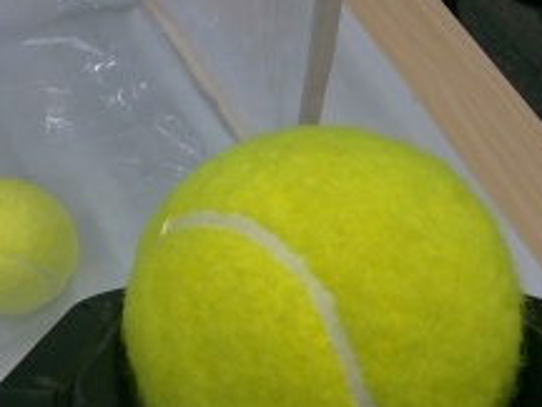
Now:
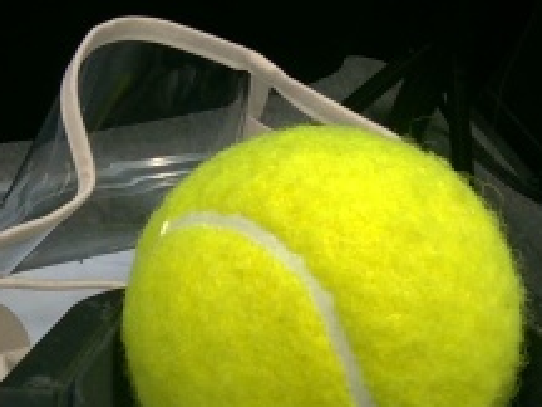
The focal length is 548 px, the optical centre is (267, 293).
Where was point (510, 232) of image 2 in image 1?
[495, 39]
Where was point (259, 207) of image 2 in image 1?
moved
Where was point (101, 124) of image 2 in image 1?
out of view
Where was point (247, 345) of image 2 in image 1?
moved
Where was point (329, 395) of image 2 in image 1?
moved
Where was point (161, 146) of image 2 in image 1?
out of view
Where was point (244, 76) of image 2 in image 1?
out of view
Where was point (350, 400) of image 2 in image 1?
moved
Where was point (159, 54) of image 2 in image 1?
out of view
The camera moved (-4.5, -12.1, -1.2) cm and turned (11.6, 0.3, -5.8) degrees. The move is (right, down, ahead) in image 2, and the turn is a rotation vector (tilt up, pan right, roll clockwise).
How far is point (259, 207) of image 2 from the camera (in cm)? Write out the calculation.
Same point in image 1: it moved, so can't triangulate
Depth ≈ 7.1 cm
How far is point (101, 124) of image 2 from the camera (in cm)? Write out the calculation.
Same point in image 1: out of view, so can't triangulate
Depth ≈ 28.4 cm
